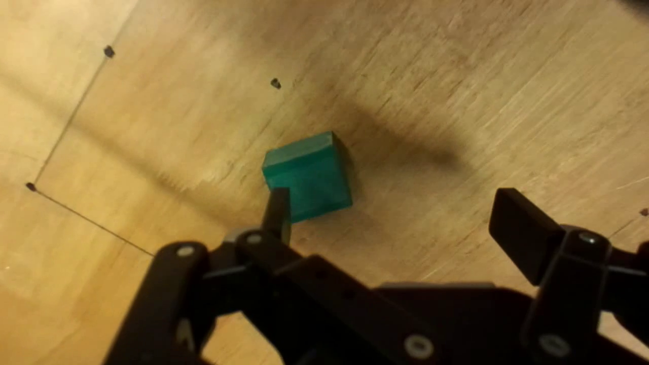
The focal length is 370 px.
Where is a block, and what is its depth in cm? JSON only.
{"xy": [316, 177], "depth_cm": 19.1}
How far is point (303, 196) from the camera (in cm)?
19.5
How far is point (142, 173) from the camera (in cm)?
23.0
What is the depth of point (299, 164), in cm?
19.0
